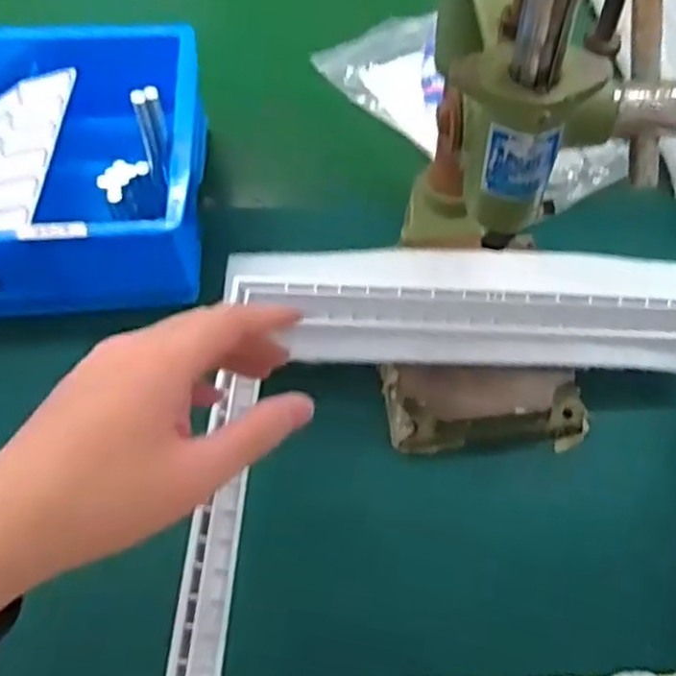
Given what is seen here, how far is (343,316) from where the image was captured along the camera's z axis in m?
0.473

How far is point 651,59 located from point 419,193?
0.212 meters

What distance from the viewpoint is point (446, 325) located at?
1.542ft

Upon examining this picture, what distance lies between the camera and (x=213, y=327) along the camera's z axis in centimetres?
33.2

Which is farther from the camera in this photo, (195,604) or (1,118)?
(1,118)

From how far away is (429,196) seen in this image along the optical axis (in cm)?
52.9

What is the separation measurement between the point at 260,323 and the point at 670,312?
0.266m

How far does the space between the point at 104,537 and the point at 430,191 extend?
32.9 centimetres

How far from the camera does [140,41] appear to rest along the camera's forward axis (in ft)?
1.835

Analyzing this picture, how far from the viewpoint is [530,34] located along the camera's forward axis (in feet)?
0.948

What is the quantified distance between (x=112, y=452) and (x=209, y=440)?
3.8 centimetres

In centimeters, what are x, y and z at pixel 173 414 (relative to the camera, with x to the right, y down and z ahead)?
(-6.5, 3.0, 31.4)

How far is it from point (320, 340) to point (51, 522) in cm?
21.5

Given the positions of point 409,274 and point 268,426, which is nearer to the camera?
point 268,426

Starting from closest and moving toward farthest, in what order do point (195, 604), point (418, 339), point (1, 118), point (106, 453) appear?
point (106, 453) → point (195, 604) → point (418, 339) → point (1, 118)

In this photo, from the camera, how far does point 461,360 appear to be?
0.462 metres

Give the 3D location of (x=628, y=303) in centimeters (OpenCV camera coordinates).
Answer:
(18.4, -2.2, 45.5)

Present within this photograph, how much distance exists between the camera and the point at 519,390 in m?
0.465

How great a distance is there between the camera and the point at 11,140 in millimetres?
535

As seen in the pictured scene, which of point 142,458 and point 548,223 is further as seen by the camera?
point 548,223

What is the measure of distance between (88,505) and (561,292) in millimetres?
300

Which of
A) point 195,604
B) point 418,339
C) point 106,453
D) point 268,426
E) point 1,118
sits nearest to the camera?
point 106,453

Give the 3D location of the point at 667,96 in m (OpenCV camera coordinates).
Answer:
(0.163, -0.120, 0.346)
